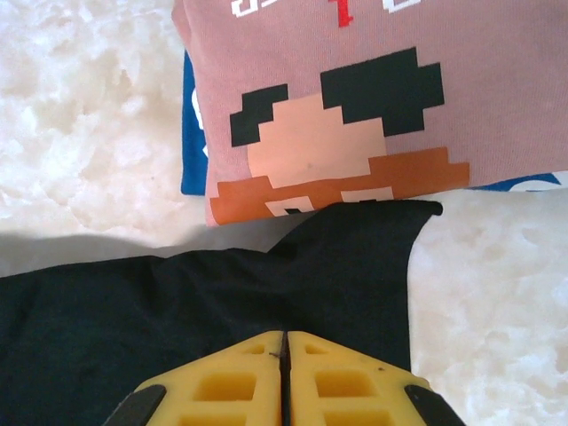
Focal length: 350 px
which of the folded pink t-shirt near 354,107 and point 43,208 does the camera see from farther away point 43,208
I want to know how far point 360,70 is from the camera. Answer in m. 0.124
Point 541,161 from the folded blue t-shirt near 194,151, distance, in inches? 6.4
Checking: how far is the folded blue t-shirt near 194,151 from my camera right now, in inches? 7.8
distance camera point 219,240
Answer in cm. 21.5
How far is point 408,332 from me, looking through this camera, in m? 0.192
